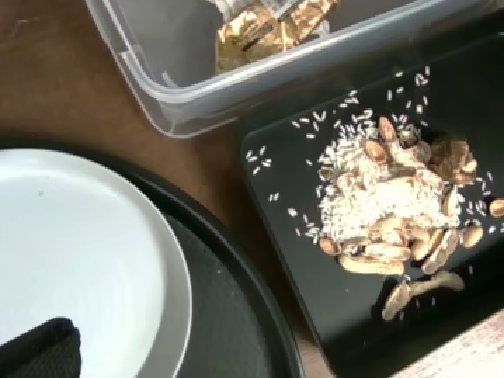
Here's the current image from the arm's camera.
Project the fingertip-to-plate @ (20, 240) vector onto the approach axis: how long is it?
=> 160 mm
